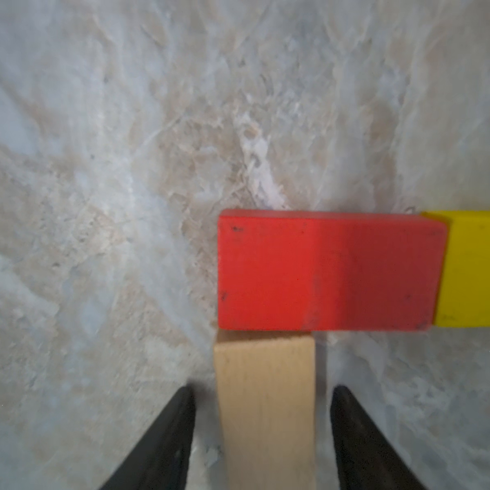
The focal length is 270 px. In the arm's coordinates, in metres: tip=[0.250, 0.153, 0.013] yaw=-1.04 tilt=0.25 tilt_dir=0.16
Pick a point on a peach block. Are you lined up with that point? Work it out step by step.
Peach block: at (263, 382)
Spot straight below the gripper: (267, 401)
Gap right in the picture: about -0.002 m
Gap up in the picture: about 0.018 m
Picture right, in the arm's axes = (cos(yaw), sin(yaw)) = (cos(-1.04), sin(-1.04)) = (0.506, -0.862)
Picture up, in the arm's axes = (-sin(yaw), cos(yaw)) = (0.862, 0.506)
Move = gap right * picture right + gap up * picture up = -0.002 * (0.506, -0.862) + 0.018 * (0.862, 0.506) = (0.015, 0.011) m
Goal = tip + move = (0.250, 0.153) + (0.015, 0.011) = (0.265, 0.164) m
Distance to move = sqrt(0.015^2 + 0.011^2) = 0.019 m
Lined up (within 0.02 m)? 0.019 < 0.02, so yes
